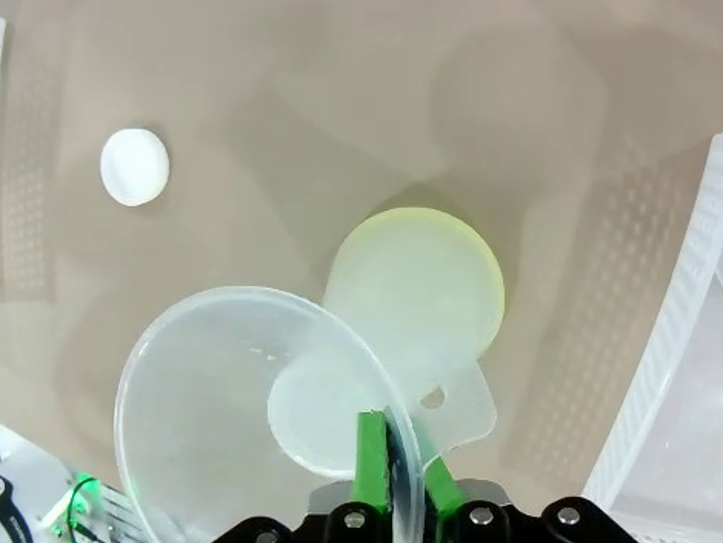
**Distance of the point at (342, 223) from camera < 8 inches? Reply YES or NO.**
NO.

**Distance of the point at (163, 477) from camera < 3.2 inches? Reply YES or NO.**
NO.

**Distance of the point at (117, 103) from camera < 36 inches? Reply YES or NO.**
YES.

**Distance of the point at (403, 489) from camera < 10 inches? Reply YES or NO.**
YES.

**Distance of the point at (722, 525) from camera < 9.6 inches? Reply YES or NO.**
NO.

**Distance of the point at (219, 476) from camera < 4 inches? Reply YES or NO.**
NO.

